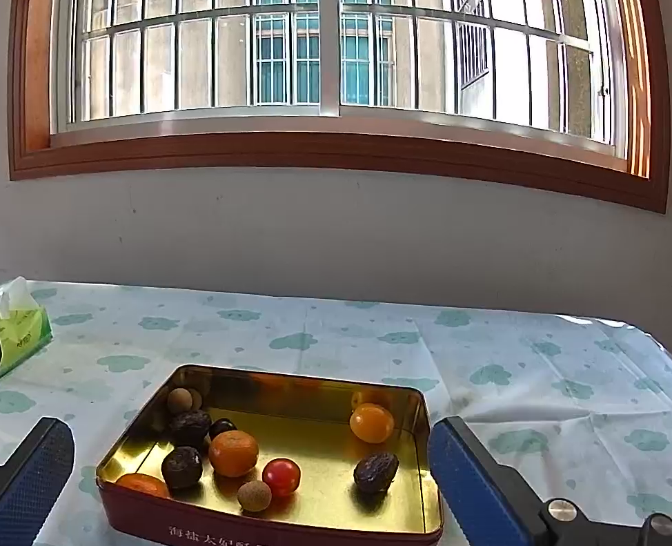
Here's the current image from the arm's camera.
If you measured from the camera, would the tan longan near [255, 497] or the point at [582, 415] be closer? -> the tan longan near [255, 497]
Report the depth value at the mandarin orange near [233, 452]. -> 0.307 meters
Estimate depth: the small red tomato near [281, 476]. -> 0.292 meters
Distance of the point at [115, 118] from the lens? -> 0.902 meters
Need depth of the point at [250, 72] from the camera. -> 0.945 meters
